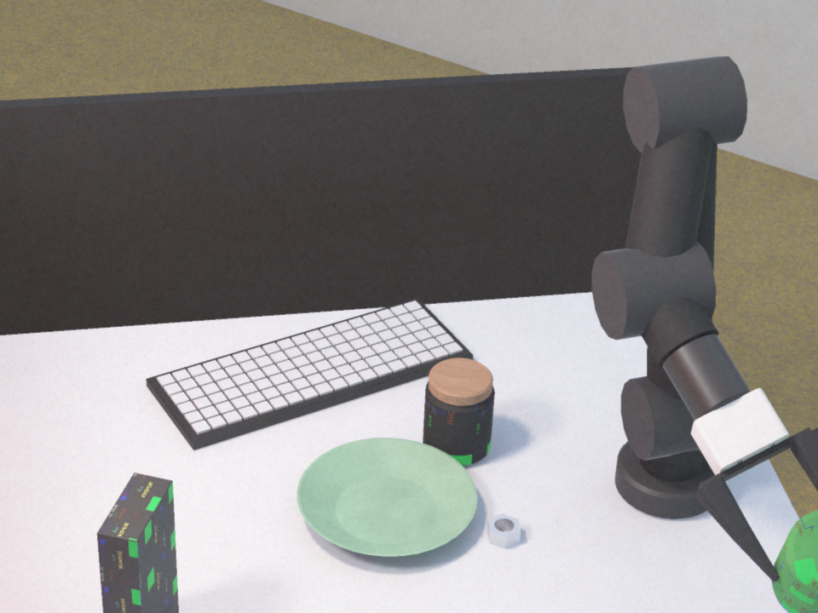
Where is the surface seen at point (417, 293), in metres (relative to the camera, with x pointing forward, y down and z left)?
(2.572, -0.018, -0.012)

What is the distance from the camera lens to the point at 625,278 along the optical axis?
1.78m

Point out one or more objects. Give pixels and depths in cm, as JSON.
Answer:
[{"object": "nut", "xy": [505, 525], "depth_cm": 196.7}, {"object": "keyboard", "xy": [304, 373], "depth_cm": 215.2}]

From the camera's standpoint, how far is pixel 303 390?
2.13m

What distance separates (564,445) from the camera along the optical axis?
2090 mm

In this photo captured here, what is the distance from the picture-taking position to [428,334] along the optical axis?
7.296 feet

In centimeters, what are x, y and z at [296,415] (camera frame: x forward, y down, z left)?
(210.8, 12.2, 12.6)

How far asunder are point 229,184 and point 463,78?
32.9 cm

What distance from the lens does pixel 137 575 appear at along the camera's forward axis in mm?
1698

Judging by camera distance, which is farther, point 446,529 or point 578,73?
point 578,73

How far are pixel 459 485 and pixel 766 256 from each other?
2.19 meters

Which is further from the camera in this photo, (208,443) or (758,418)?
(208,443)

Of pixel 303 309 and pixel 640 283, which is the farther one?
pixel 303 309

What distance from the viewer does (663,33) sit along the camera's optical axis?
435.1cm

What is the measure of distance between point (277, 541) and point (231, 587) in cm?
8.1

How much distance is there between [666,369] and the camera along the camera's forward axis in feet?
5.90

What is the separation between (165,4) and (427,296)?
2562 millimetres

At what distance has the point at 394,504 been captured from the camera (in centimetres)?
199.2
